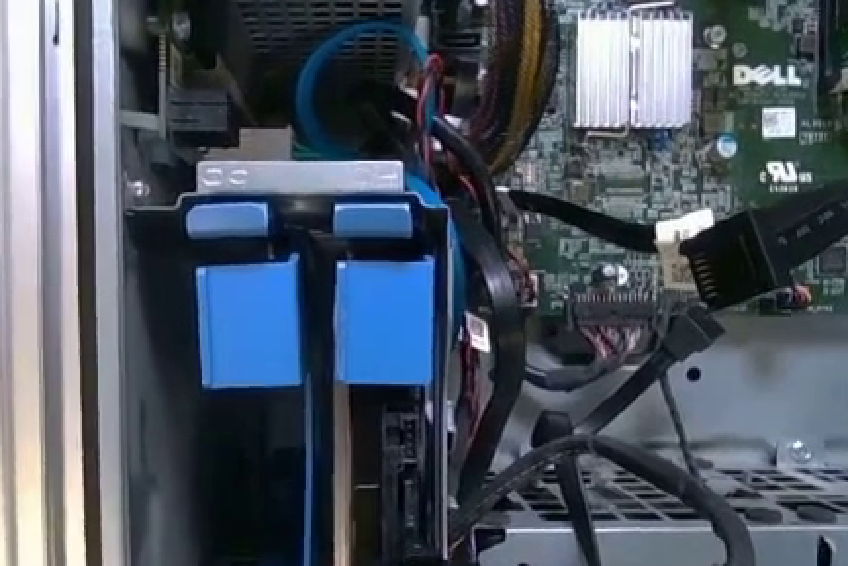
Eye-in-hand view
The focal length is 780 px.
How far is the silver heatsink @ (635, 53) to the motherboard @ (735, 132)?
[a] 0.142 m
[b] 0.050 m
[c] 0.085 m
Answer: b
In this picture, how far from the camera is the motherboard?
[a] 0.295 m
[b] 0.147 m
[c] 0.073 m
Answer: a
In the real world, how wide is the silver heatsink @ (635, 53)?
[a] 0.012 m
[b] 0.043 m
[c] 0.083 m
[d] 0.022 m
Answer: b
